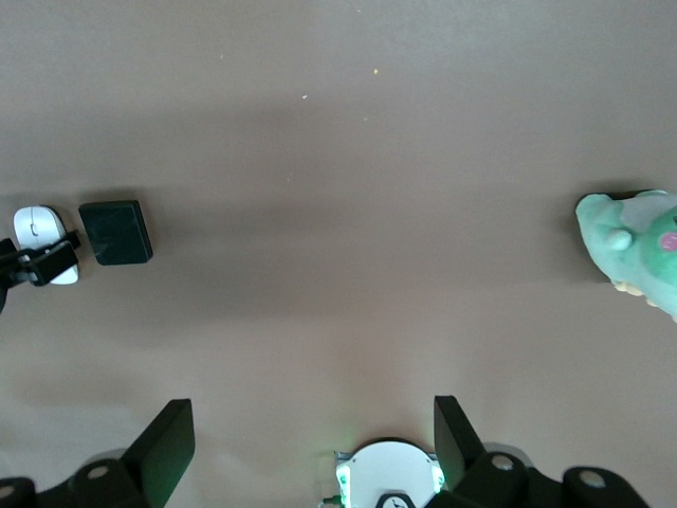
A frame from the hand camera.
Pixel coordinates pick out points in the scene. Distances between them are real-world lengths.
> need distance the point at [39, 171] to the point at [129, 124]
14.1 cm.
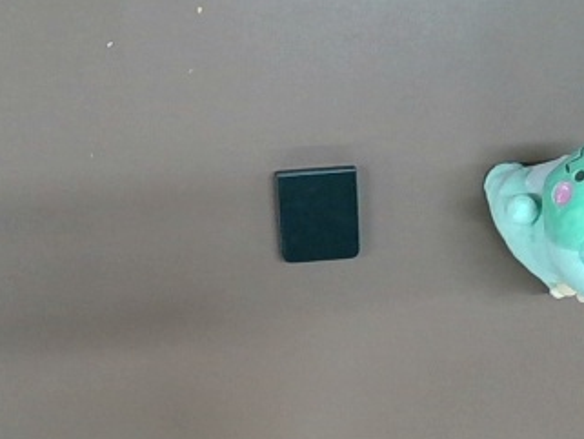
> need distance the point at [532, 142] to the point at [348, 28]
19.2 cm.
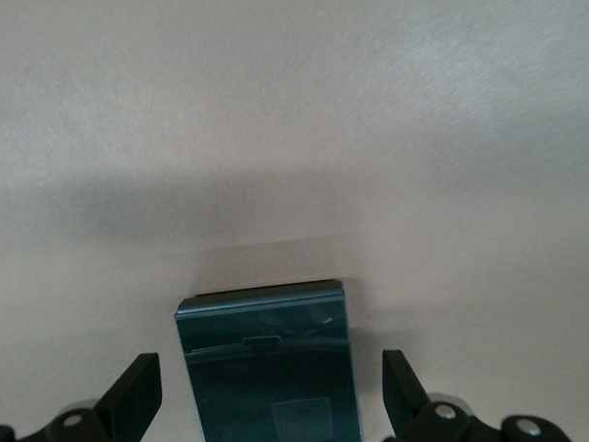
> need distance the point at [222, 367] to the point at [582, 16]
19.0 cm.
